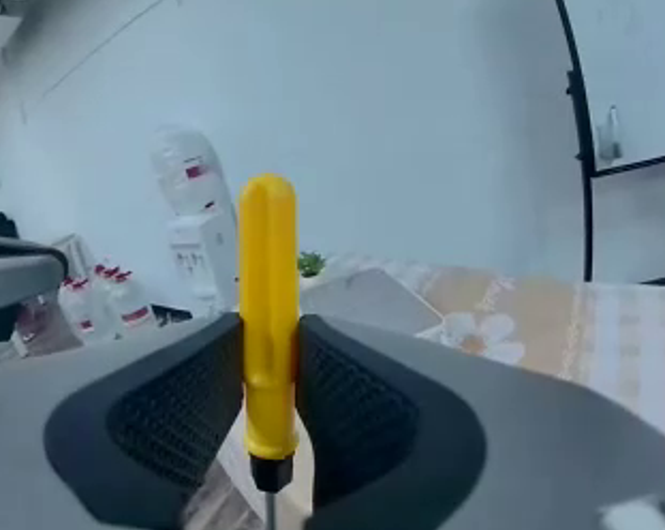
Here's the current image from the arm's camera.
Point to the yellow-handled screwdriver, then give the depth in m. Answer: (266, 313), 0.10m
